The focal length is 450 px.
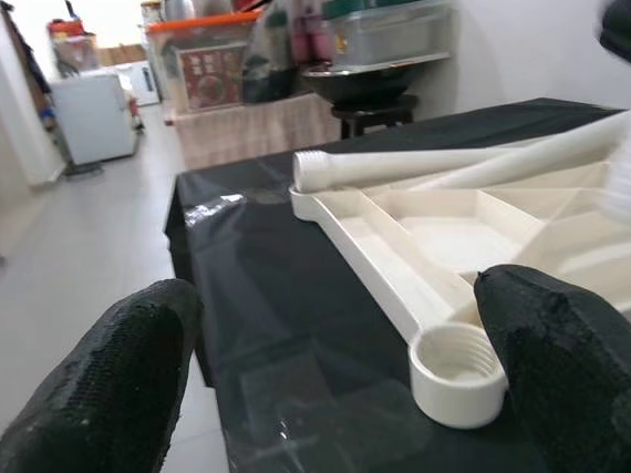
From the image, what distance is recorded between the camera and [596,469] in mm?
65

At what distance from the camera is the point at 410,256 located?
0.41 m

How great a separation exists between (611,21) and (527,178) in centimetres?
41.6

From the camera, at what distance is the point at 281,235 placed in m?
0.53

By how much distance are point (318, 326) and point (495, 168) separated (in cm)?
30.5

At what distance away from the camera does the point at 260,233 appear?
53.7 cm

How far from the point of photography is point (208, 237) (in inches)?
21.41

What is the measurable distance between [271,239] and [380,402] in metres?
0.27

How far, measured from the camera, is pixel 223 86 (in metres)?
1.38

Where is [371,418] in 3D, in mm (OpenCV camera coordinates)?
(34, 111, 274)

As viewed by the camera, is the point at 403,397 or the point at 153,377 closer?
the point at 153,377

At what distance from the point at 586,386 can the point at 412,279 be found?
31.9 centimetres

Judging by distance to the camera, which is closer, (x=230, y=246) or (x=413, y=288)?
(x=413, y=288)

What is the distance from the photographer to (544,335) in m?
0.08

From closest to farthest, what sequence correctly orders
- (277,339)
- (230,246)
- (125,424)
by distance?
(125,424) → (277,339) → (230,246)

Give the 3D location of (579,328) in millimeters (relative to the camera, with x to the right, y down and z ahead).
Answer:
(41, 14, 70)

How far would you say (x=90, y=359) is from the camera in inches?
2.61

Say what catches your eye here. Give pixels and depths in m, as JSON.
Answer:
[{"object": "socket", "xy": [456, 372], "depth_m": 0.276}]
